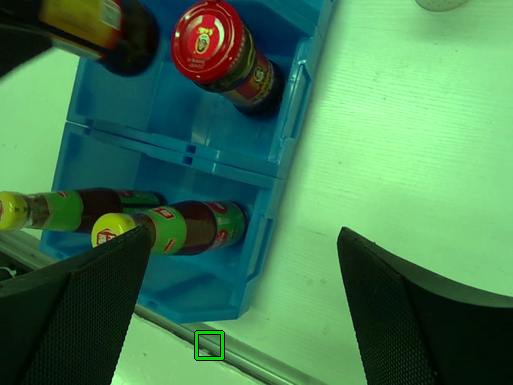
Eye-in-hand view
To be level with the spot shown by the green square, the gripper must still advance 2.2 cm.
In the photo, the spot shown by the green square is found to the left of the gripper.
